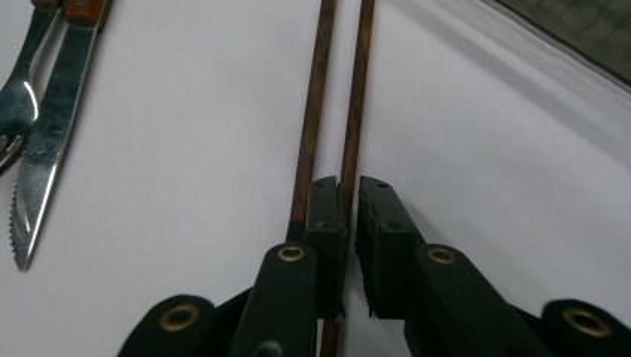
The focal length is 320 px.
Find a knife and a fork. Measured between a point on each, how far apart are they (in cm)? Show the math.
Knife: at (37, 170), depth ≈ 12.5 cm
Fork: at (18, 100), depth ≈ 13.4 cm
Difference in the image plane ≈ 3.3 cm
Depth difference = 13.4 - 12.5 = 0.9 cm
Distance = sqrt(difference in the image plane^2 + depth difference^2) = sqrt(3.3^2 + 0.9^2) = 3.4 cm
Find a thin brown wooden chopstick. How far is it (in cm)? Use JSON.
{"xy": [365, 31], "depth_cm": 14.2}
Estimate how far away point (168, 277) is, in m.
0.110
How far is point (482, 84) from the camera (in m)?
0.131
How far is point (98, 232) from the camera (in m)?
0.117
